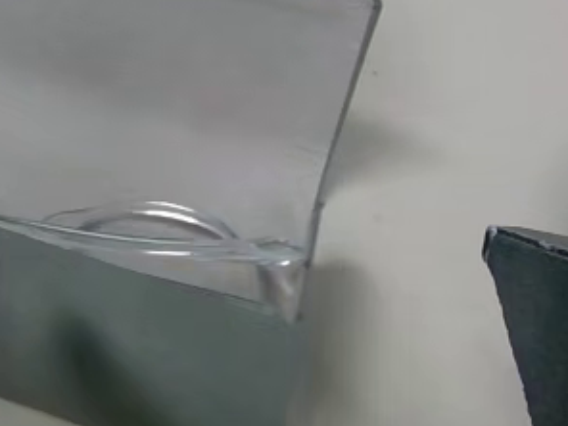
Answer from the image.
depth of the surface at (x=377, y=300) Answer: 17.1 centimeters
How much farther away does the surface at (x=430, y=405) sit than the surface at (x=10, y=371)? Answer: 2.8 centimeters
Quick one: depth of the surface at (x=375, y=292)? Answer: 17.2 centimeters
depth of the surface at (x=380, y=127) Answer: 20.8 centimeters
